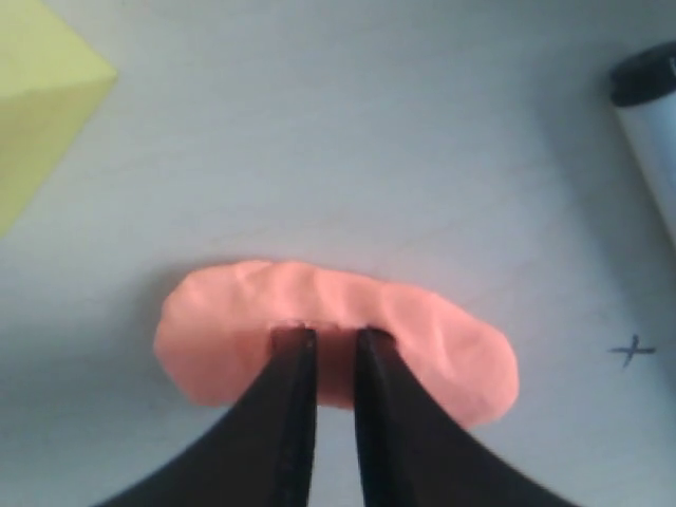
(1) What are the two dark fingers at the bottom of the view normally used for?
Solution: Gripping and picking things up
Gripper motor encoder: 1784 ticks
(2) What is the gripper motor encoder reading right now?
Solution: The gripper motor encoder reads 1784 ticks.
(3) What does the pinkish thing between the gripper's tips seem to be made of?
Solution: Soft fabric or similar material
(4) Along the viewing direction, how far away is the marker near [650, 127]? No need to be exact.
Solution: approx. 0.10 m
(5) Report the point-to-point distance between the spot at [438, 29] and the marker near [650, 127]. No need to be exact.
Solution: approx. 0.05 m
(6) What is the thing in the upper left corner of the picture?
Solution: A yellow object with a pointed corner
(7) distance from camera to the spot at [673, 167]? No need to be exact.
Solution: approx. 0.10 m
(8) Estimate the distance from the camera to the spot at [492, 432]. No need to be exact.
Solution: approx. 0.14 m
